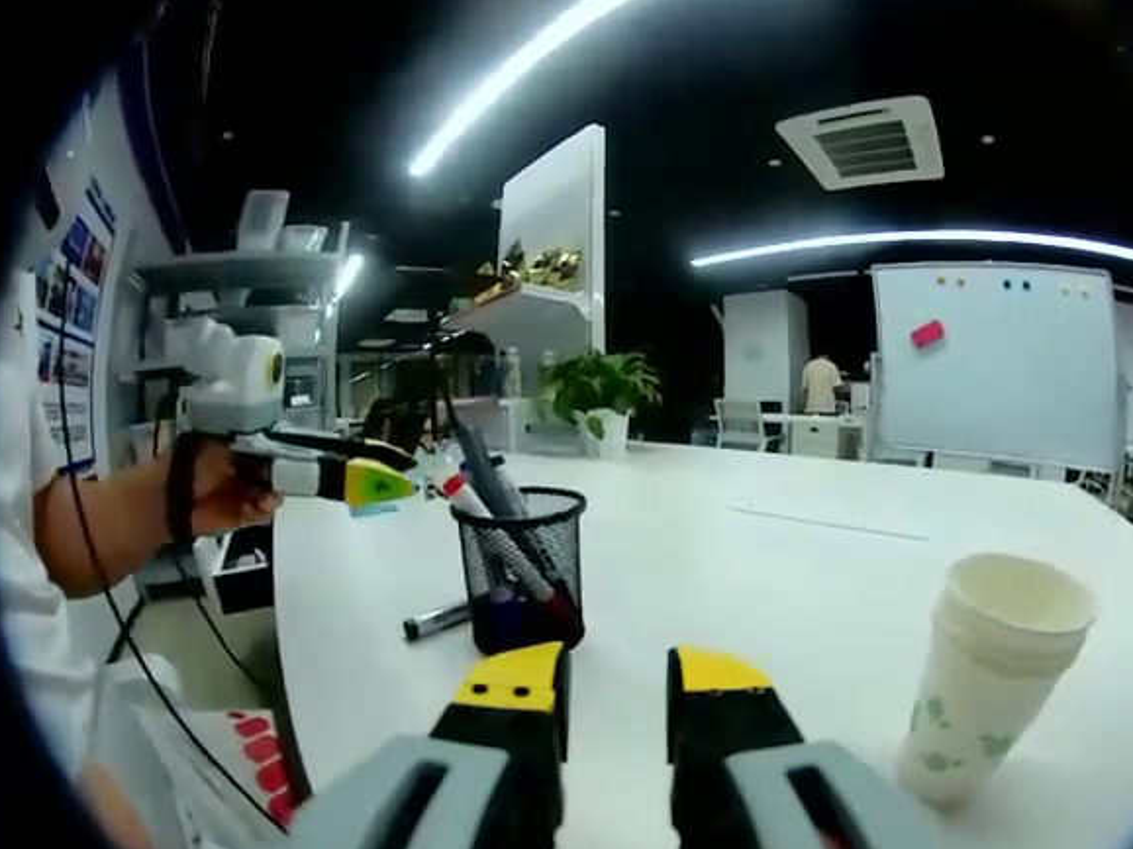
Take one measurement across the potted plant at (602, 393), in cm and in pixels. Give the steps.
True size: about 27.4 cm
Endpoints: (571, 421), (644, 358)
Apparent size = sqrt((644 - 571)^2 + (421 - 358)^2) = 96 px
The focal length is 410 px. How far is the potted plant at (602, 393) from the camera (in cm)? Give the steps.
Distance = focal length * true size / apparent size = 410 * 27.4 / 96 = 117.0 cm
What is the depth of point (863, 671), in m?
0.196
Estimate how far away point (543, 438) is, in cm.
130.5
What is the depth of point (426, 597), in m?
0.316
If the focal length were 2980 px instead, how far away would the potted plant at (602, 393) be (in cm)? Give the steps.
Distance = focal length * true size / apparent size = 2980 * 27.4 / 96 = 850.5 cm
